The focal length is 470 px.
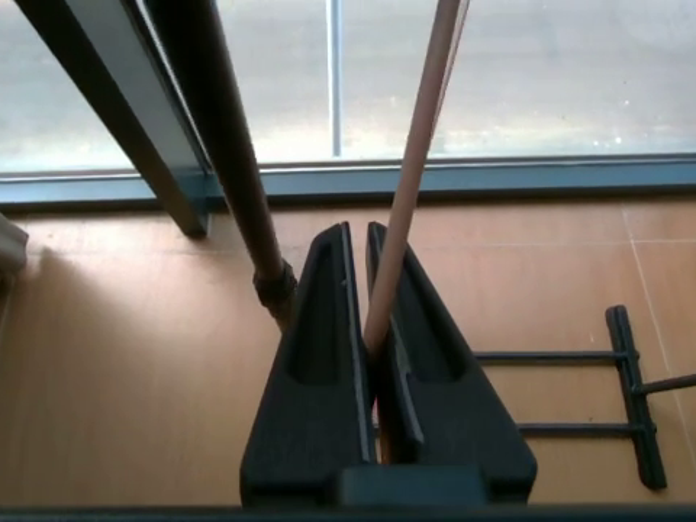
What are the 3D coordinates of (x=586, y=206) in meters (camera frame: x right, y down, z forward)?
(0.647, -0.148, 1.318)

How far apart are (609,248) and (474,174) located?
0.399 m

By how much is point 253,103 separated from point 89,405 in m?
0.818

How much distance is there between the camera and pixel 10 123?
111.8cm

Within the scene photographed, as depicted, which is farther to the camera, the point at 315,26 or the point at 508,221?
the point at 508,221

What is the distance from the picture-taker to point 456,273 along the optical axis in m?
1.240

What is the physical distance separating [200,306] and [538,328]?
2.782ft

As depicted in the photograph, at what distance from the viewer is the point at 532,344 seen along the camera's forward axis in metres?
1.173

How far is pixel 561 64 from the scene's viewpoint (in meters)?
0.997

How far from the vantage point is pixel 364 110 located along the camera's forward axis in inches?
43.90

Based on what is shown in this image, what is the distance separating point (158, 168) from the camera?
3.199ft

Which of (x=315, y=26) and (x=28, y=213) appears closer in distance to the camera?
(x=315, y=26)

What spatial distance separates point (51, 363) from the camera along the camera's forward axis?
1.140 metres

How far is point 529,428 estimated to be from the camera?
1090 mm

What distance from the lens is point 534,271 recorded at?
124.4cm

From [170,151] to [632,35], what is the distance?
3.121 ft

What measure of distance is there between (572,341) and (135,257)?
3.731 ft

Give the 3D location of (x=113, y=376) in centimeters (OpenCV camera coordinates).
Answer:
(-57.6, 28.4, 113.4)

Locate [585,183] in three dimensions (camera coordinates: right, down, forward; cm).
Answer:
(62.4, -20.5, 127.9)

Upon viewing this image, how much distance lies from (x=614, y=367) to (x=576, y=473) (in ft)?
0.871

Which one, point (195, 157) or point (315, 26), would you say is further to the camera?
point (195, 157)
